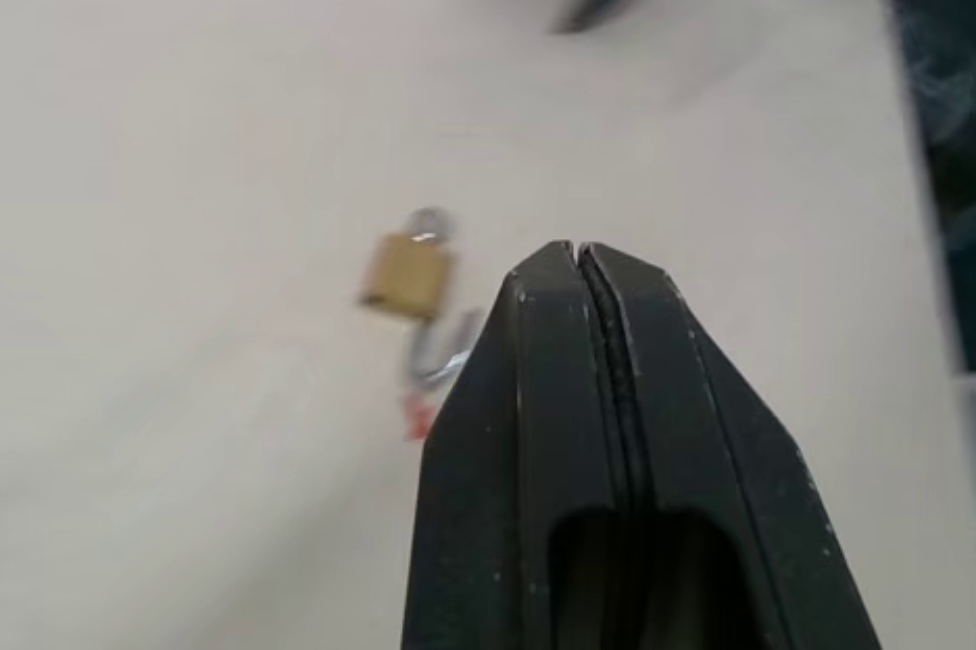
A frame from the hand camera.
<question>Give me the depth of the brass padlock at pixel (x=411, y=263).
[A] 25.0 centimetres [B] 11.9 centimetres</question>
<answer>A</answer>
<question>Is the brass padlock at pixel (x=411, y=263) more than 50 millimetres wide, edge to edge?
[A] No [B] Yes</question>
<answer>A</answer>
